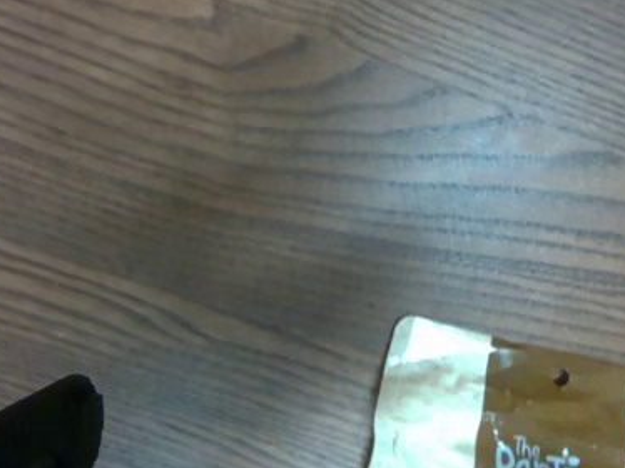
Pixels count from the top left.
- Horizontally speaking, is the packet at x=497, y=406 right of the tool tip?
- yes
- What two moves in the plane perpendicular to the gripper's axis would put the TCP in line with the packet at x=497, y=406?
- 52 millimetres right; 114 millimetres down.
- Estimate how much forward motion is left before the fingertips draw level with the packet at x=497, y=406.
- Approximately 112 millimetres.
